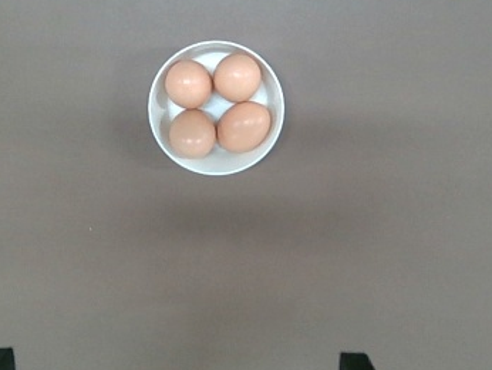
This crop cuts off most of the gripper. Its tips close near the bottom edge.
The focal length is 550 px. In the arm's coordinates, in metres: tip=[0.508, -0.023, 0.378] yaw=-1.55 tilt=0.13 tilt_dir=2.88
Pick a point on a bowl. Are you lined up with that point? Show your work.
Bowl: pixel (218, 108)
Where the gripper would land: (216, 139)
Gap right in the picture ≈ 0.002 m
Gap up in the picture ≈ 0.026 m
Picture right, in the arm's axes = (cos(yaw), sin(yaw)) = (cos(-1.55), sin(-1.55)) = (0.021, -1.000)
Picture up, in the arm's axes = (-sin(yaw), cos(yaw)) = (1.000, 0.021)
Move = gap right * picture right + gap up * picture up = 0.002 * (0.021, -1.000) + 0.026 * (1.000, 0.021) = (0.026, -0.001) m
Target = tip + move = (0.508, -0.023) + (0.026, -0.001) = (0.534, -0.024) m
Length of the move = sqrt(0.026^2 + (-0.001)^2) = 0.026 m
Lined up (within 0.02 m)? 0.026 >= 0.02, so no
